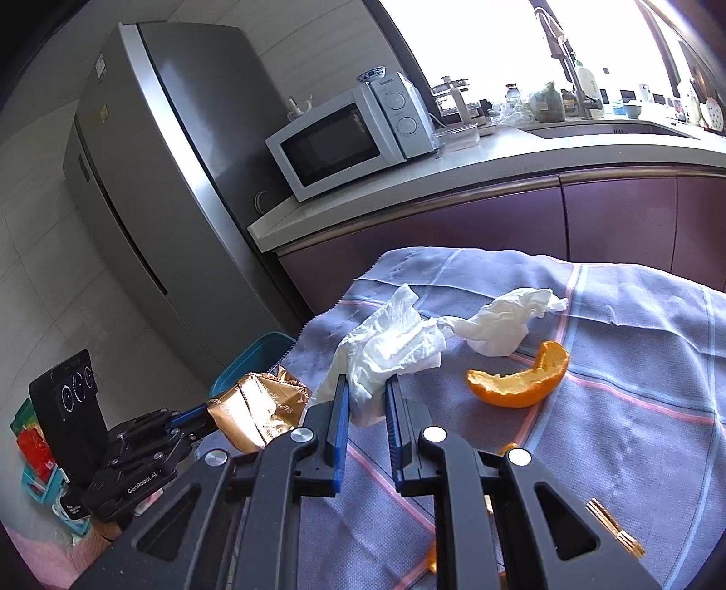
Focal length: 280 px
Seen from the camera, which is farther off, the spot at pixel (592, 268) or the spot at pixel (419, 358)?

spot at pixel (592, 268)

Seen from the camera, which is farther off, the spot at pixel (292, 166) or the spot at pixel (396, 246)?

spot at pixel (292, 166)

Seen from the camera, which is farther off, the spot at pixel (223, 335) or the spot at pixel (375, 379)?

spot at pixel (223, 335)

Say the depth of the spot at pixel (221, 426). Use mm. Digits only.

155

